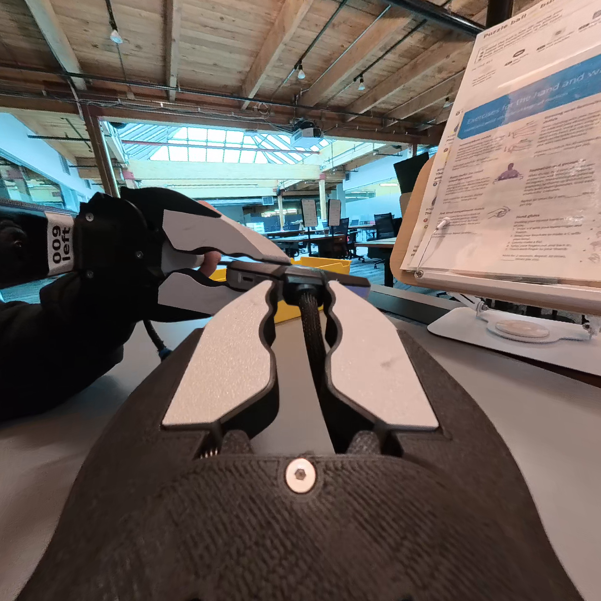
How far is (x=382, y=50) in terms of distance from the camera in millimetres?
3877

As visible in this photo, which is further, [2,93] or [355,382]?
[2,93]

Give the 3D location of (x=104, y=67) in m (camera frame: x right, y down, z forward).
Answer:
(-2.919, -3.474, 3.753)

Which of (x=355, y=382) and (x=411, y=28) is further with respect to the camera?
(x=411, y=28)

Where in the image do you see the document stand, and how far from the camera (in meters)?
(507, 328), 0.386 meters

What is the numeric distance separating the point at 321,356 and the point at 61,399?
364 millimetres

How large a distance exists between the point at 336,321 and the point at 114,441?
7.4cm

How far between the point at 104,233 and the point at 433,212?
42.3cm

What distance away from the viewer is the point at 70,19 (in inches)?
115.87

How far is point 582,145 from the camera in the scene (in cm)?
27.8

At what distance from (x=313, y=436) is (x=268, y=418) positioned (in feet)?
0.593

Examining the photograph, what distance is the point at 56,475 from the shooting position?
0.214 m

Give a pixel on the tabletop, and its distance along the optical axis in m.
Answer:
(529,423), 0.228 m

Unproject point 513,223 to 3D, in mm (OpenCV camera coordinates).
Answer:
(261, -95, 310)

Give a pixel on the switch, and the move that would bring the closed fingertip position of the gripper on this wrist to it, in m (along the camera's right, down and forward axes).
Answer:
(292, 276), offset (-0.004, -0.005, -0.005)

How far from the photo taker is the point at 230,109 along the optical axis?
4.761m

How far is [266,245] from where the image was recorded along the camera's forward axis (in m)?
0.177

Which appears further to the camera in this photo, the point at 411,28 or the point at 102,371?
the point at 411,28

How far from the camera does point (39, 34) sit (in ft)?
10.147

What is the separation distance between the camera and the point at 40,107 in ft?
12.102
